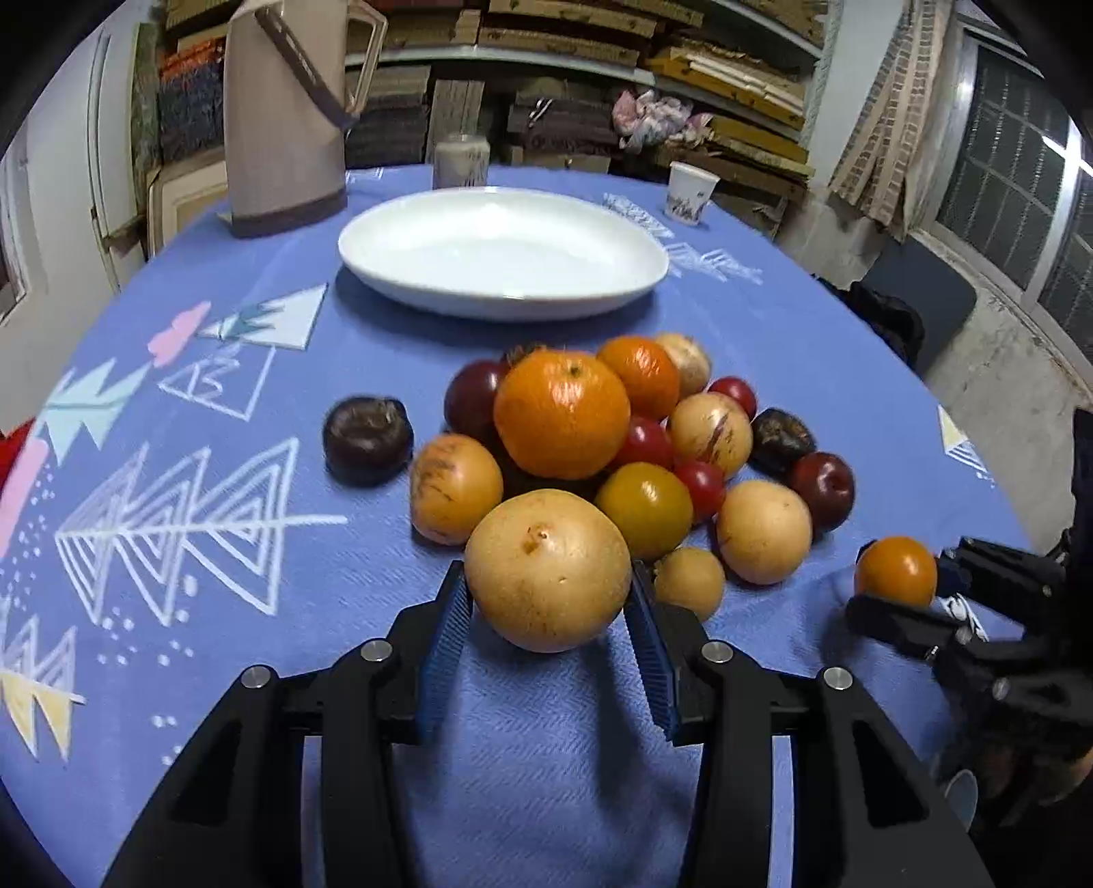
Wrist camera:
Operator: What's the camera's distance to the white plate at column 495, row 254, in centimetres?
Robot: 31.6 cm
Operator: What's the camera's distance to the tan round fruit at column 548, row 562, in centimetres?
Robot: 9.8 cm
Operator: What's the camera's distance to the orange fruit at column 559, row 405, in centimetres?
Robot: 13.0 cm
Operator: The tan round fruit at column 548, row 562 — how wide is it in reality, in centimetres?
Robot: 4.3 cm
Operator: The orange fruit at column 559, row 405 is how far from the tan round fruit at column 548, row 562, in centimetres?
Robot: 5.3 cm
